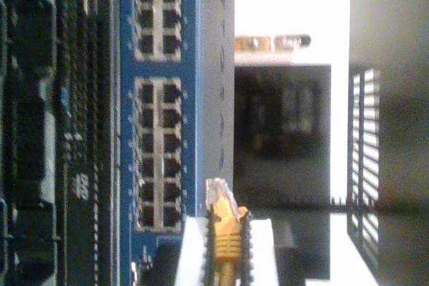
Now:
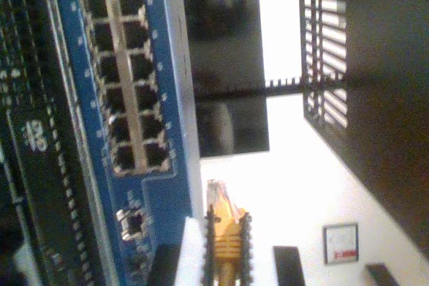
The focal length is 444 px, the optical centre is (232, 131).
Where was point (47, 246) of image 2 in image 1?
[70, 282]
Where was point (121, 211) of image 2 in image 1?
[136, 263]
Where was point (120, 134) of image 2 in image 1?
[146, 195]
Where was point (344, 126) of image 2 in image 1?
[377, 245]
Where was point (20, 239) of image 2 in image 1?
[49, 273]
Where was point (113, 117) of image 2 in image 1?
[143, 180]
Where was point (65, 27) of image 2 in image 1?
[121, 108]
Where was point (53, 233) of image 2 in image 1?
[78, 271]
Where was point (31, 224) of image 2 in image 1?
[62, 260]
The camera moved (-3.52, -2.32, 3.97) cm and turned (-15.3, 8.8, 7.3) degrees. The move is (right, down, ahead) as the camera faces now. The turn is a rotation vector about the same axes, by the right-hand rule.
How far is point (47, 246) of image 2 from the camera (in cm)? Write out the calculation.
In image 1: (70, 282)
Lens distortion: small
Corrected for the turn = (70, 282) rotated by (15.3, -8.8, -7.3) degrees = (14, 187)
Parallax in y = 187 - 246 = -59 px
Pixels from centre = 187 - 131 = 56 px
Depth = (focal length * move down - pixels from centre * move ahead) / parallax = (444 * (-2.32) - 56 * 3.97) / (-59) = (-1030.08 - 222.32) / (-59) = -1252.4 / (-59) = 21.2 cm
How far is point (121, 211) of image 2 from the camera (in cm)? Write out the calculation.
In image 1: (136, 263)
Lens distortion: small
Corrected for the turn = (136, 263) rotated by (15.3, -8.8, -7.3) degrees = (78, 159)
Parallax in y = 159 - 211 = -52 px
Pixels from centre = 159 - 131 = 28 px
Depth = (focal length * move down - pixels from centre * move ahead) / parallax = (444 * (-2.32) - 28 * 3.97) / (-52) = (-1030.08 - 111.16) / (-52) = -1141.24 / (-52) = 21.9 cm
